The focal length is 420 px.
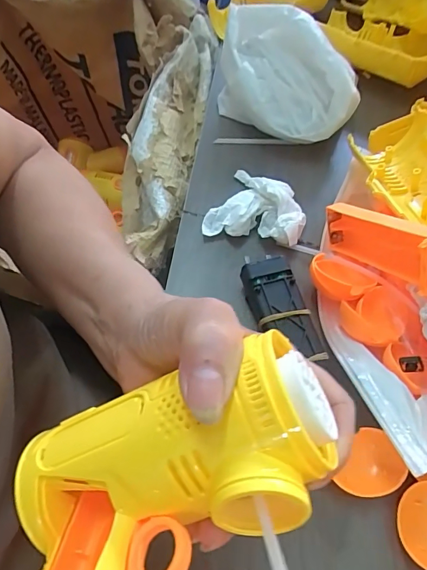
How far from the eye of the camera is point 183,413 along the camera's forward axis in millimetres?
149

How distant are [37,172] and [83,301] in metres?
0.10

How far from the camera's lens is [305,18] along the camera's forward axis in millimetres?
368

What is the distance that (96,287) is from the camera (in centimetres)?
23.1

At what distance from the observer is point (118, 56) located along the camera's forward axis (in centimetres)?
56.9

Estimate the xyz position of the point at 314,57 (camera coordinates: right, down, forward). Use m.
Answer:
(0.083, -0.187, 0.364)

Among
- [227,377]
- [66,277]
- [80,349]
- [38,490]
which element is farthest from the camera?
[80,349]

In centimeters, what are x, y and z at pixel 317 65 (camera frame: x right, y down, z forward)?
(8.6, -18.0, 36.4)

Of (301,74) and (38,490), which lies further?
(301,74)

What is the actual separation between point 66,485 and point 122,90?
56.8 centimetres

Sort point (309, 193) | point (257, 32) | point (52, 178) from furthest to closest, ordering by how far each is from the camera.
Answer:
point (257, 32)
point (309, 193)
point (52, 178)

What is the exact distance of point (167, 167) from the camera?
1.216 feet

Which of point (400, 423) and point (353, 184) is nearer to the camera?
point (400, 423)

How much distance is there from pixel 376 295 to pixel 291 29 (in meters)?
0.24

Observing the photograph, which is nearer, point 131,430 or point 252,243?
point 131,430

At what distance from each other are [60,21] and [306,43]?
1.078ft

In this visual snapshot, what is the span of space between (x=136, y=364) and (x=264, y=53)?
31.2cm

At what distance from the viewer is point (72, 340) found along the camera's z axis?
322 mm

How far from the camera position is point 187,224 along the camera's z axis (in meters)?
0.35

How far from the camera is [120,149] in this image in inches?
27.78

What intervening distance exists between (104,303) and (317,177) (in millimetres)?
231

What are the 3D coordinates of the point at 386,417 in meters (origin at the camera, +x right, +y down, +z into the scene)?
(0.092, 0.071, 0.223)

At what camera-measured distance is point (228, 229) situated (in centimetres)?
32.4
